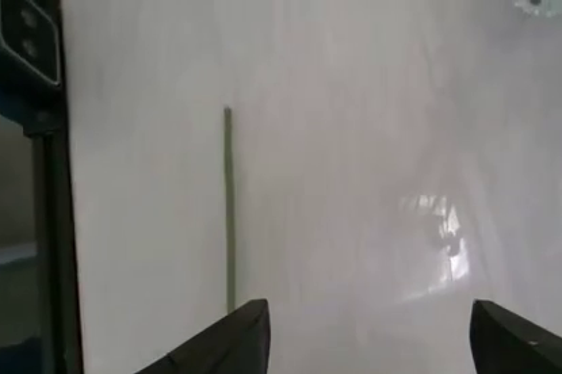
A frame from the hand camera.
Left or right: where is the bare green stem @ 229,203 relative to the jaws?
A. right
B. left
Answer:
B
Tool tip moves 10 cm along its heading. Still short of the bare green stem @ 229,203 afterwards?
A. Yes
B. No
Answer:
A
